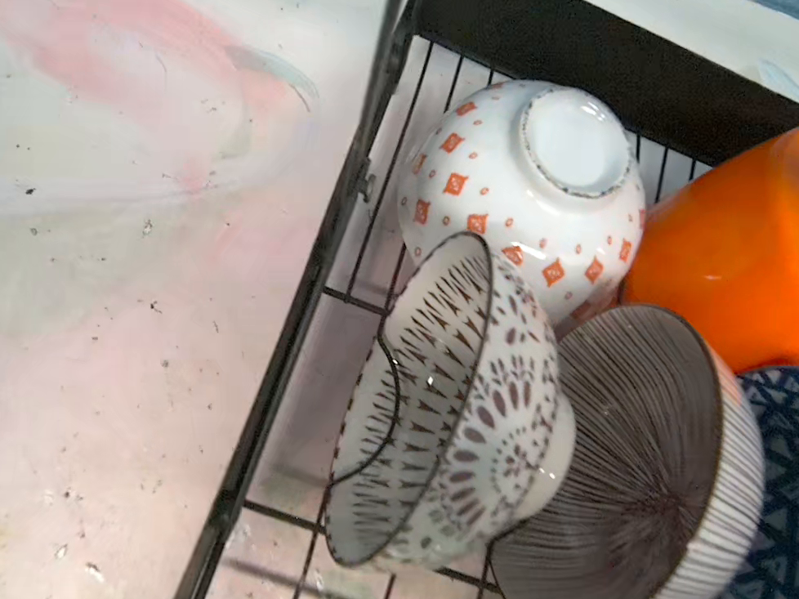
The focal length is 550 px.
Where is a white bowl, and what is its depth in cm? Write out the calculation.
Position in the image: (522, 172)
Edge pixels: (427, 140), (638, 242)
Apparent size = sqrt((638 - 427)^2 + (242 - 140)^2) = 234 px
Physical size: about 9.7 cm
Depth = focal length * physical size / apparent size = 550 * 9.7 / 234 = 22.8 cm
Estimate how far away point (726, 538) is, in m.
0.151
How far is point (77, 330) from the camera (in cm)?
24.1
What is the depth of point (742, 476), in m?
0.153
